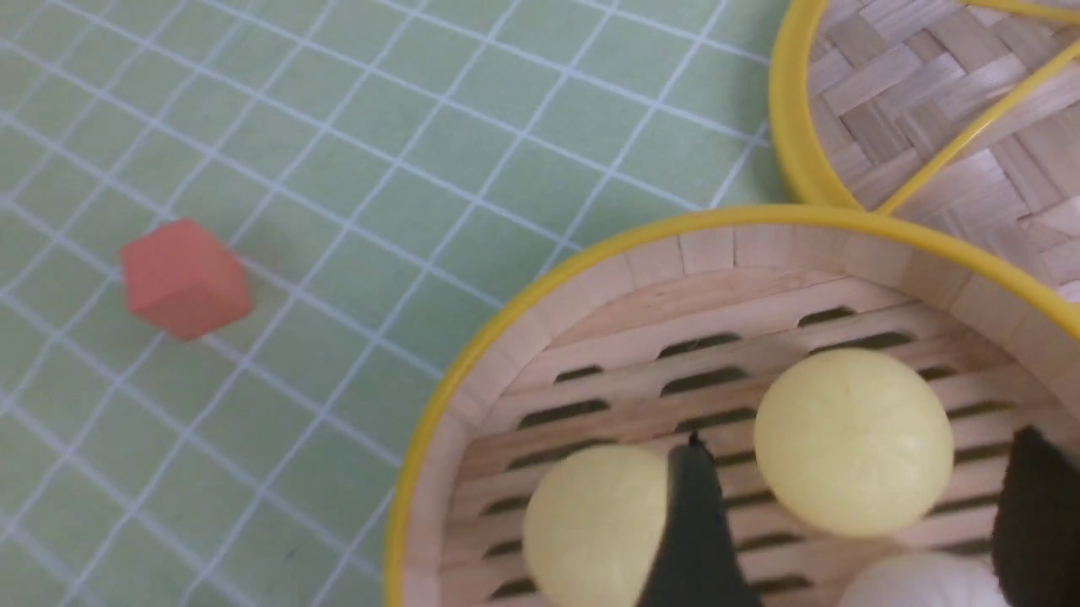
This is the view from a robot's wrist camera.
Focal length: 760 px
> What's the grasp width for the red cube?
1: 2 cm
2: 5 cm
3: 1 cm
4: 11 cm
2
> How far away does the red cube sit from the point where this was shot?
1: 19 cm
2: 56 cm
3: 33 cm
3
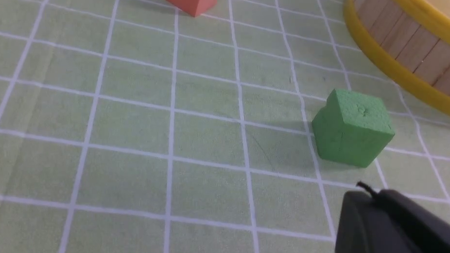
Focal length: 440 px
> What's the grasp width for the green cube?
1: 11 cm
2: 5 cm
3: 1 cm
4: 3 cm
2
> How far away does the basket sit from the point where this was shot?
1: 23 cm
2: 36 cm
2
